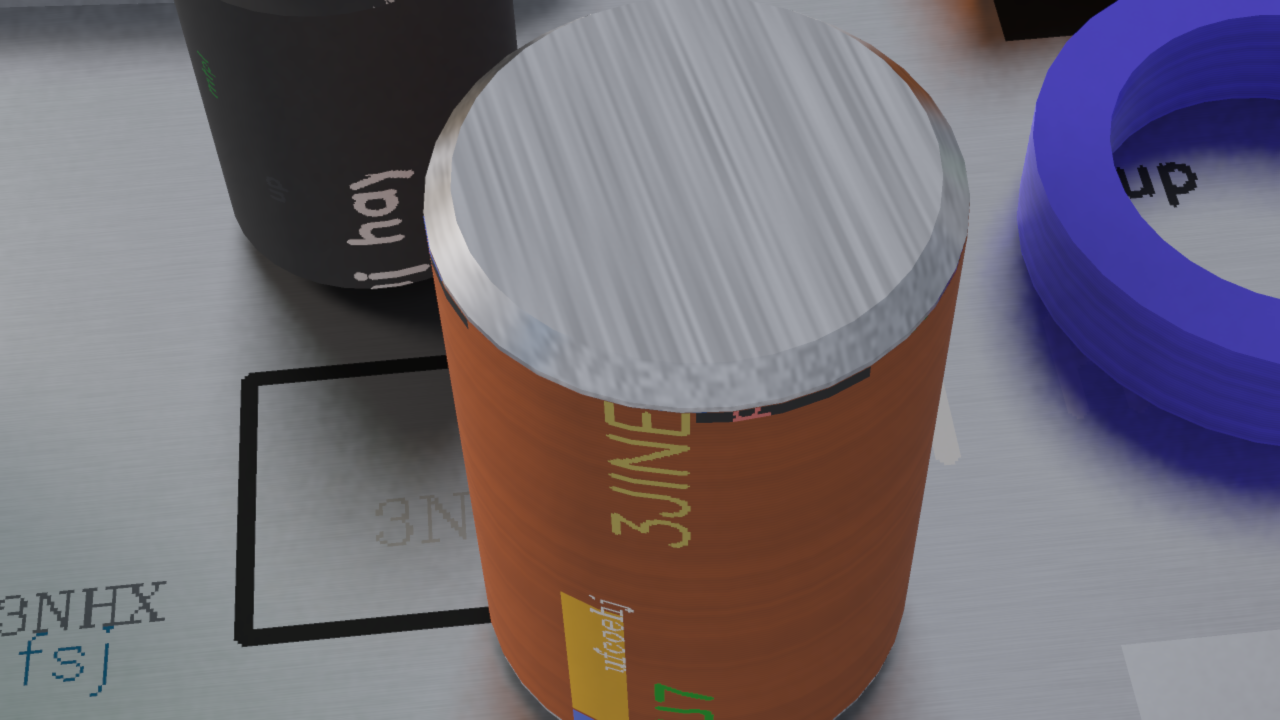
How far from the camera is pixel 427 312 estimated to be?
0.393m

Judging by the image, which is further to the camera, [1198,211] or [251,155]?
[1198,211]

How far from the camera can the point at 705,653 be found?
0.298 meters

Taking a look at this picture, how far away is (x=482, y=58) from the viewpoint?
35.9 centimetres

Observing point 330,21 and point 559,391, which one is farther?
point 330,21

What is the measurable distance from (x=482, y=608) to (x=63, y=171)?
141 mm

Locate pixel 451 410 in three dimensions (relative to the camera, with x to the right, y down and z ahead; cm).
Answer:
(-3.6, 1.0, 37.8)

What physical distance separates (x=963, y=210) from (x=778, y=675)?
0.277 feet

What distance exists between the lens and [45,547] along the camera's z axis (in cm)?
36.2

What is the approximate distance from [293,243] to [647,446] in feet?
0.486

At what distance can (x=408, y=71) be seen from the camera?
0.346 m

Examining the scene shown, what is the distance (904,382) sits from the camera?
26.3 cm

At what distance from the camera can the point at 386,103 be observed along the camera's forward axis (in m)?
0.350

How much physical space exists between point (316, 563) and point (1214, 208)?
0.194 meters

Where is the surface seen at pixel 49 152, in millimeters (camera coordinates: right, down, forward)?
(-125, -44, 421)

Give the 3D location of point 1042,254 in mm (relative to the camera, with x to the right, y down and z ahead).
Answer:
(78, -20, 384)

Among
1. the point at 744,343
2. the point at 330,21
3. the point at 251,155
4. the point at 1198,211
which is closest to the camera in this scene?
the point at 744,343

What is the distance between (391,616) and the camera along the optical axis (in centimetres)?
35.2

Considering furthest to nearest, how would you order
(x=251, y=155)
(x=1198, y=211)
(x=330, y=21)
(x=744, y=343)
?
(x=1198, y=211)
(x=251, y=155)
(x=330, y=21)
(x=744, y=343)

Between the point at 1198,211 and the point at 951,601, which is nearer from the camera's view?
the point at 951,601

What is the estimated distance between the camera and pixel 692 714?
314mm

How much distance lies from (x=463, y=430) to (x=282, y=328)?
109 millimetres

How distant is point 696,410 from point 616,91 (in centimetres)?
5.2
